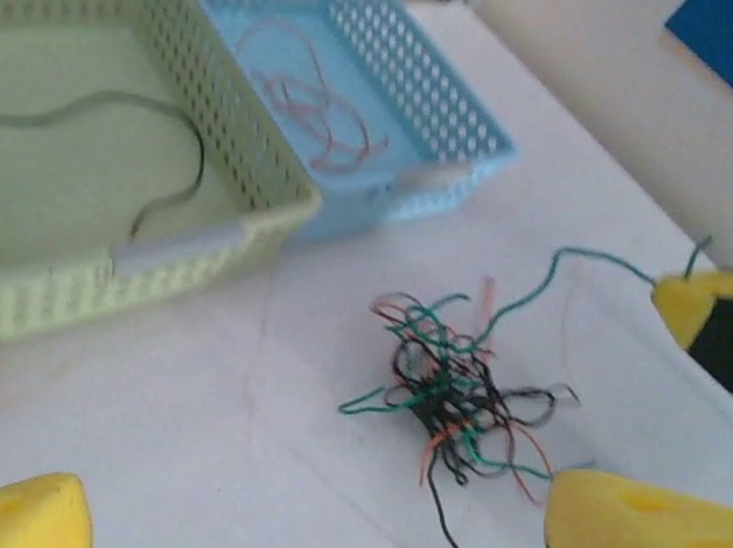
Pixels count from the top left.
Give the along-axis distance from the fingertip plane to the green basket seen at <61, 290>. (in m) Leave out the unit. 0.232
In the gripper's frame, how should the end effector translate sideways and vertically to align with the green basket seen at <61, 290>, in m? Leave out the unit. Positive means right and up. (-0.133, -0.089)
